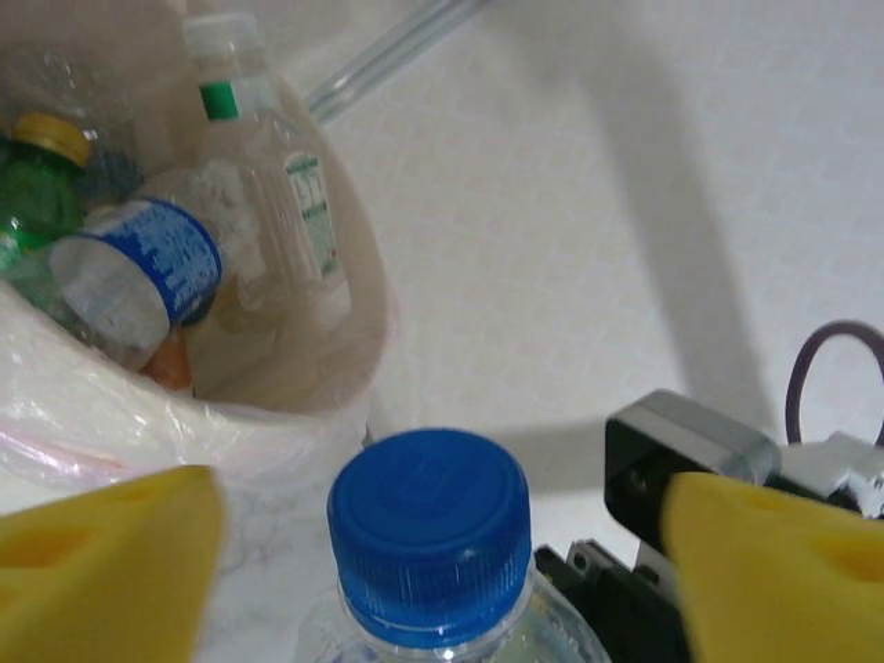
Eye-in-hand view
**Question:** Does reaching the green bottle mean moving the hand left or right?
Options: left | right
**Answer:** left

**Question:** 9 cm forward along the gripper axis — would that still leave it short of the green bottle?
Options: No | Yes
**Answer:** Yes

